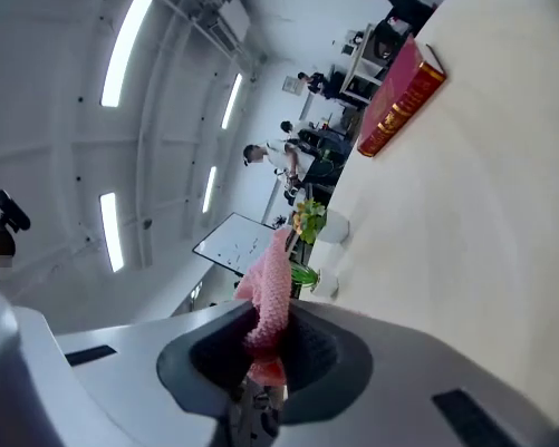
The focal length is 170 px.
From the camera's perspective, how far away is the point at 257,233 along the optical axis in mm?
2660

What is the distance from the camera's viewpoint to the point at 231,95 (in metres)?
2.993

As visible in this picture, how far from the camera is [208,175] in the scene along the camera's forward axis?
4.153 m

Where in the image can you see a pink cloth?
[270,294]

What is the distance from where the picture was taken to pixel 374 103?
37.2 centimetres

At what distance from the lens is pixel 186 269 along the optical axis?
155.12 inches

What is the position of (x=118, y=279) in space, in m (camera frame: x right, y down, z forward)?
(-3.486, 1.279, 2.726)

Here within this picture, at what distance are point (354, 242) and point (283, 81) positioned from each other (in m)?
5.333

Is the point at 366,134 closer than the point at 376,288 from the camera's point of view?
No

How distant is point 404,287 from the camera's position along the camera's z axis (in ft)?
0.587

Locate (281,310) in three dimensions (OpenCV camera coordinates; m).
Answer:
(0.001, 0.044, 0.080)

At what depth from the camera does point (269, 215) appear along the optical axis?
5.089m

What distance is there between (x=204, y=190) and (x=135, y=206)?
6.485 ft

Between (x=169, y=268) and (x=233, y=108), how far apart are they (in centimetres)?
453.6

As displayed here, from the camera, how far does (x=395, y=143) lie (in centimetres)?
31.1

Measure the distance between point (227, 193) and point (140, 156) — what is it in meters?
2.971

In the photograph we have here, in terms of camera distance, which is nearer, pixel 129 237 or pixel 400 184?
pixel 400 184

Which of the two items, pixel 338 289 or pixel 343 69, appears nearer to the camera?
pixel 338 289
